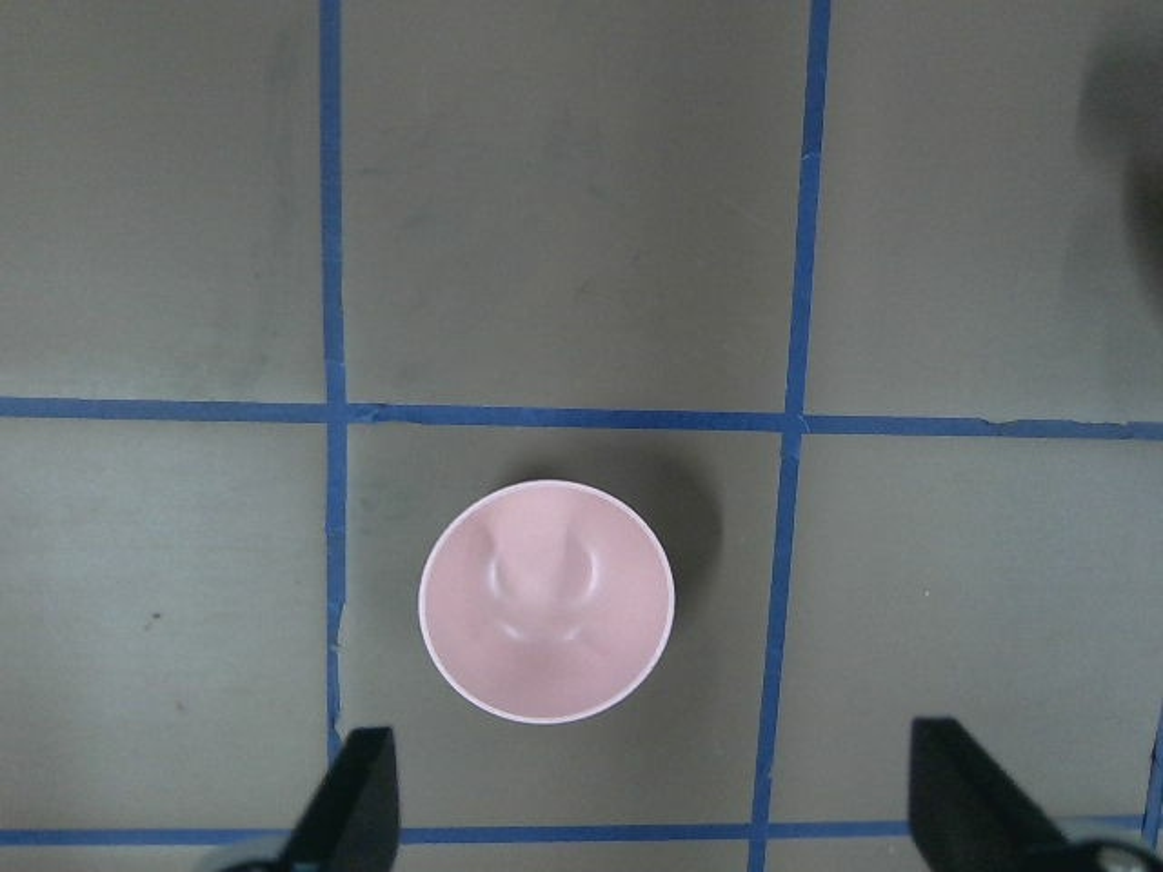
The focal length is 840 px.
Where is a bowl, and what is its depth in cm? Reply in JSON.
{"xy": [546, 602], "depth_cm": 43.8}
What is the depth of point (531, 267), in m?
0.410
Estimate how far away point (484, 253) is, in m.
0.408
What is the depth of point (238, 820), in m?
0.453
